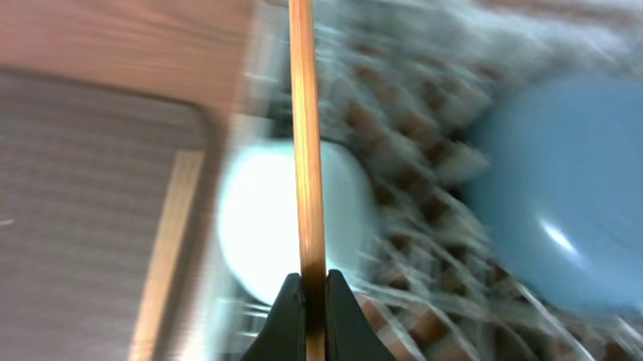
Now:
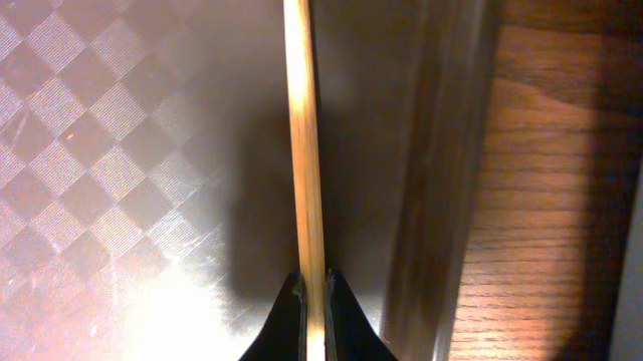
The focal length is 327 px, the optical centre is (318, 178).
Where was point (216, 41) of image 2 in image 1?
[131, 194]
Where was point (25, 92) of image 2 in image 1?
[67, 203]
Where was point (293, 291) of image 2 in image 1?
on the gripper
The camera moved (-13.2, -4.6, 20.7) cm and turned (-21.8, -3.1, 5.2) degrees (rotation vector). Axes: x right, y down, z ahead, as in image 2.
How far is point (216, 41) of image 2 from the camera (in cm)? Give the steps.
Match in image 1: (131, 194)
Lens distortion: small
Corrected for the turn = (131, 194) rotated by (21.8, 3.1, -5.2) degrees = (143, 84)
Shift in x = 143 − 216 = -73 px
Pixels from centre = 143 − 318 = -175 px
Depth = (focal length × move right − pixels from centre × move ahead) ÷ shift = (327 × (-13.2) − (-175) × 20.7) ÷ (-73) = (-4316.4 − (-3622.5)) ÷ (-73) = -693.9 ÷ (-73) = 9.5 cm
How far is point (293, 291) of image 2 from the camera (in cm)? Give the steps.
Match in image 1: it moves with the camera, so can't triangulate
Depth ≈ 8.3 cm
